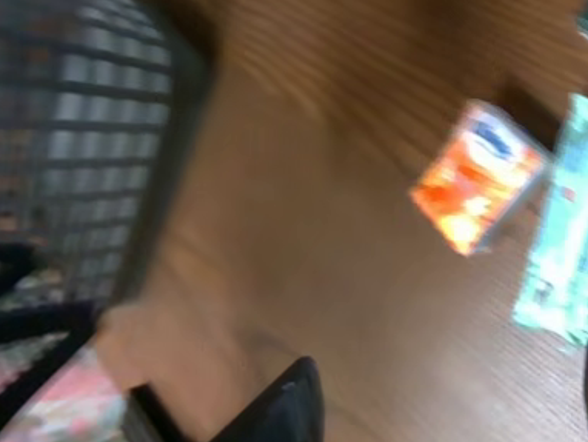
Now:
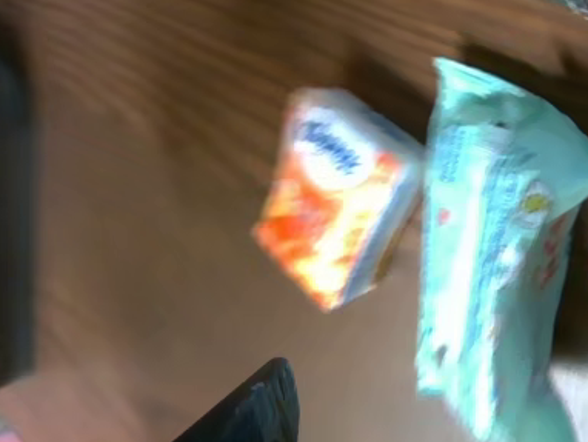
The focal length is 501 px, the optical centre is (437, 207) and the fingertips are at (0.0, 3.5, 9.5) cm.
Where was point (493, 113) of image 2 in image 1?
out of view
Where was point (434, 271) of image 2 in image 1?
[552, 233]
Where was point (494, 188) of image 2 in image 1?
out of view
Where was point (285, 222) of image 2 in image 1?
[438, 188]
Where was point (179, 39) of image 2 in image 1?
[361, 51]
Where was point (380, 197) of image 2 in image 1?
[519, 179]
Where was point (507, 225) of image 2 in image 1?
out of view
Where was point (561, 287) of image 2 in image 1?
out of view
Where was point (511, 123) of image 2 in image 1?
out of view
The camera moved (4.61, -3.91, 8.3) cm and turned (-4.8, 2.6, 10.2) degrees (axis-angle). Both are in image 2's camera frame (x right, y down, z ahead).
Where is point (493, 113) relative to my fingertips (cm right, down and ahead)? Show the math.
Same point in image 1: out of view, so can't triangulate
Depth by eye: about 14.5 cm
Right of the camera = (x - centre x) * depth / focal length = (493 - 437) * 14.5 / 501 = 1.6 cm
Down from the camera = (y - centre y) * depth / focal length = (113 - 207) * 14.5 / 501 = -2.7 cm
Offset = (right, down, depth) - fingertips = (1.6, -2.7, 14.5) - (0.0, 3.5, 9.5) = (1.6, -6.2, 5.0) cm
If I closed now, would that point be between the fingertips? no
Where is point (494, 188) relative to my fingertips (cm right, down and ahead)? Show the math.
Same point in image 1: out of view, so can't triangulate
Depth by eye: about 13.0 cm
Right of the camera = (x - centre x) * depth / focal length = (494 - 437) * 13.0 / 501 = 1.5 cm
Down from the camera = (y - centre y) * depth / focal length = (188 - 207) * 13.0 / 501 = -0.5 cm
Offset = (right, down, depth) - fingertips = (1.5, -0.5, 13.0) - (0.0, 3.5, 9.5) = (1.5, -4.0, 3.5) cm
If I closed now, would that point be between the fingertips? no
